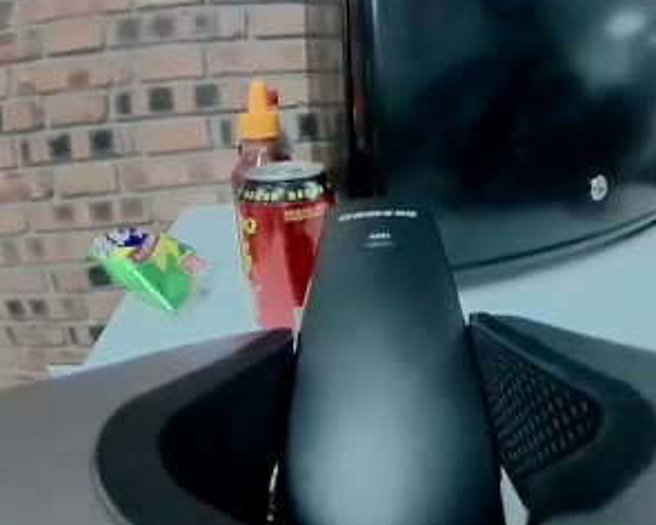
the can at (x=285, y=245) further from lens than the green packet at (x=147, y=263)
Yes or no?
no
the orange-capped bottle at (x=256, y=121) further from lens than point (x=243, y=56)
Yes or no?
no
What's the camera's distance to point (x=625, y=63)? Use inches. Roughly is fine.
8 in.
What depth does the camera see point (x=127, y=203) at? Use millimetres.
Estimated at 562 mm.
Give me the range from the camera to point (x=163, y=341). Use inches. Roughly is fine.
10 in, roughly.
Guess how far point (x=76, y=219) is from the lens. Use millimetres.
Depth: 556 mm.
